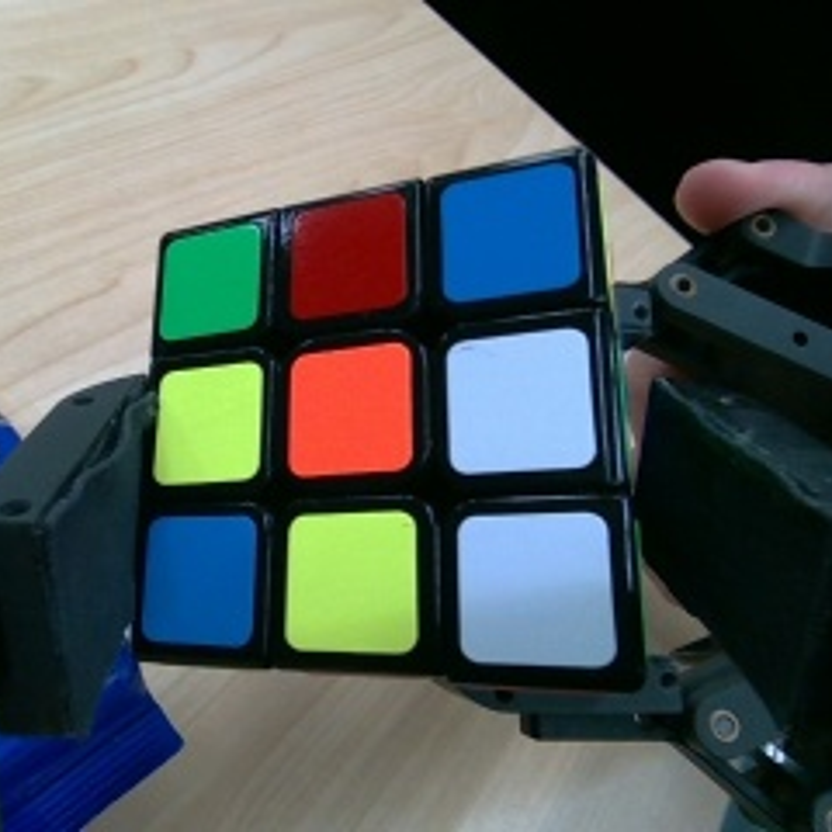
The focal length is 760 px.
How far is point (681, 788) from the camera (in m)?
0.234
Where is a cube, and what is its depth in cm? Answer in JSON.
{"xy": [386, 431], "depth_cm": 9.3}
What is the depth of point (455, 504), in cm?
9.9
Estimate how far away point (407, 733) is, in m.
0.206
